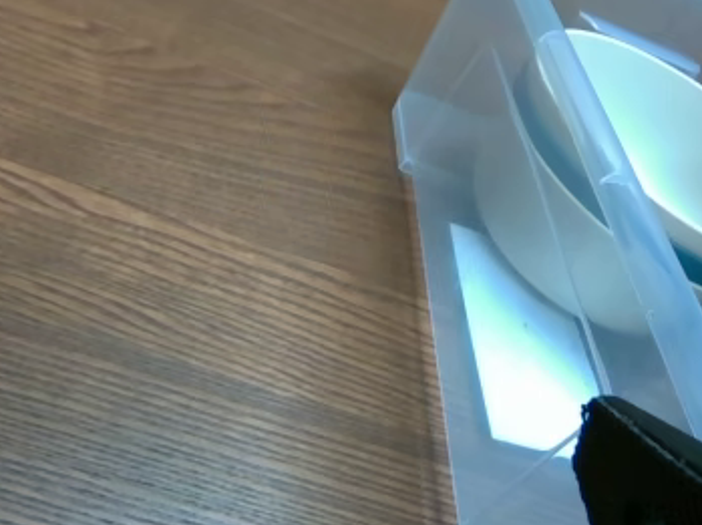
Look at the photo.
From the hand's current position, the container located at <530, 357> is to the right.
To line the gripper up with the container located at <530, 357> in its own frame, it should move 13.1 centimeters right and 14.2 centimeters down.
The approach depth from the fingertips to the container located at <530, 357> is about 17.9 centimeters.
